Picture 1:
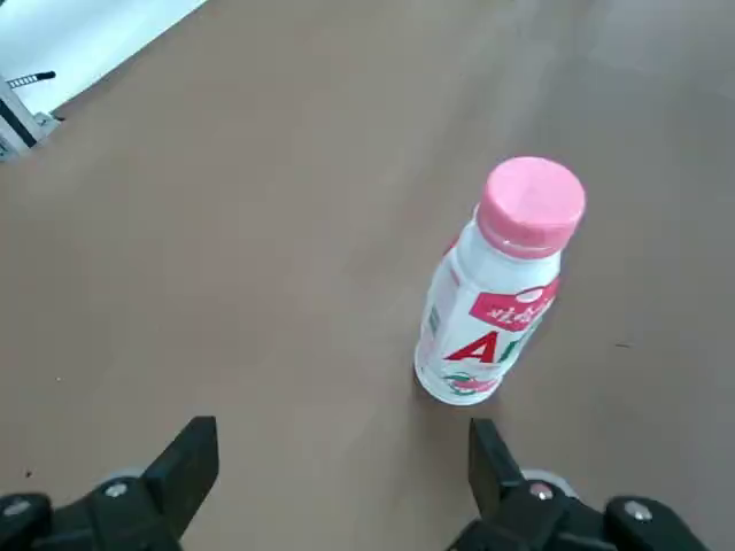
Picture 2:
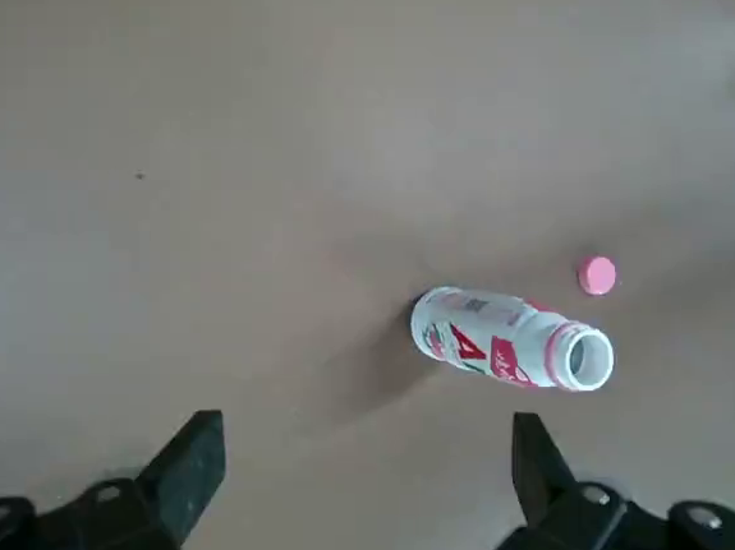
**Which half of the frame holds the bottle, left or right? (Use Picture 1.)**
right

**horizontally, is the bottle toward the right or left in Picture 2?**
right

